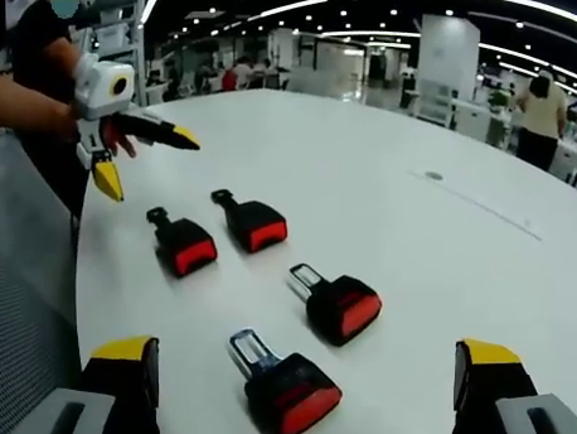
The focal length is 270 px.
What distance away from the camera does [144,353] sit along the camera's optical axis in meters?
0.083

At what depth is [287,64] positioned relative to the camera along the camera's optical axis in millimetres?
5415

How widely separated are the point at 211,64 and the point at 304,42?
7.241ft

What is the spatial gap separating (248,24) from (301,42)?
57.16 inches

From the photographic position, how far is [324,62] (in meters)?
5.228

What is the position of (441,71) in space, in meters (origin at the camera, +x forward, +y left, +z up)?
(3.939, -2.914, 2.788)

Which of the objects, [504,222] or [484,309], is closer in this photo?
[484,309]

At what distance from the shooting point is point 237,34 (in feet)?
17.431

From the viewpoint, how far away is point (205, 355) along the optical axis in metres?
0.182

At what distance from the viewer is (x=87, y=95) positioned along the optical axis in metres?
0.228

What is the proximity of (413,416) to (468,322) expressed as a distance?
113mm

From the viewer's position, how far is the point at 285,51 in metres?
5.365

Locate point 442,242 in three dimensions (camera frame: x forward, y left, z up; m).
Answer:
(0.303, -0.199, -0.034)

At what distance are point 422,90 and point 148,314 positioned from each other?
362.4 cm

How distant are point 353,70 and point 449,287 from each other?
6204 millimetres

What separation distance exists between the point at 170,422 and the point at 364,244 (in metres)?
0.268

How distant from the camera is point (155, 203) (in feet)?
1.239

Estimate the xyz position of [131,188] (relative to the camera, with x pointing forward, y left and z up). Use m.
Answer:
(0.420, 0.283, 0.050)

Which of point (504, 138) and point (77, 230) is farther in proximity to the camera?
point (504, 138)

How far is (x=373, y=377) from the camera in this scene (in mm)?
166

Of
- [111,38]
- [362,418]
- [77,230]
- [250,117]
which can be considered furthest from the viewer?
[111,38]

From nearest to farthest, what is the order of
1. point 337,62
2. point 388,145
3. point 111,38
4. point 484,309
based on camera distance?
1. point 484,309
2. point 388,145
3. point 111,38
4. point 337,62

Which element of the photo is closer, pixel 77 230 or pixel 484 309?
pixel 484 309
